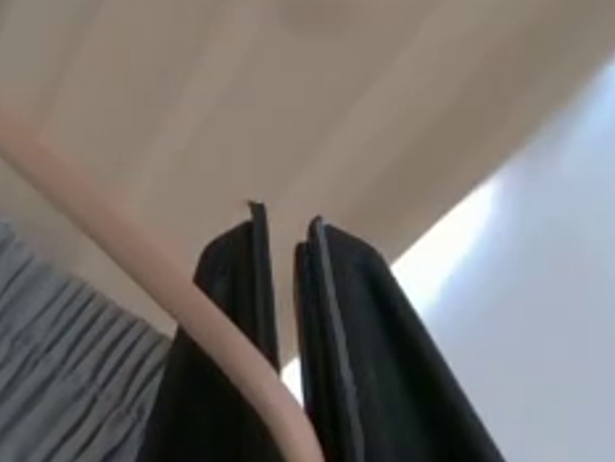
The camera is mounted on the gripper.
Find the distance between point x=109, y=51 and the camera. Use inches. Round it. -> Around 33 inches.
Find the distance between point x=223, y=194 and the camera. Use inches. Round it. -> Around 42 inches.
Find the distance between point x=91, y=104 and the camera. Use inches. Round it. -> Around 35 inches.
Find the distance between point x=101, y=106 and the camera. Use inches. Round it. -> Around 36 inches.
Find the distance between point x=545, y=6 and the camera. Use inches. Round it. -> Around 35 inches.
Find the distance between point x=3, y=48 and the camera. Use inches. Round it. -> Around 32 inches.
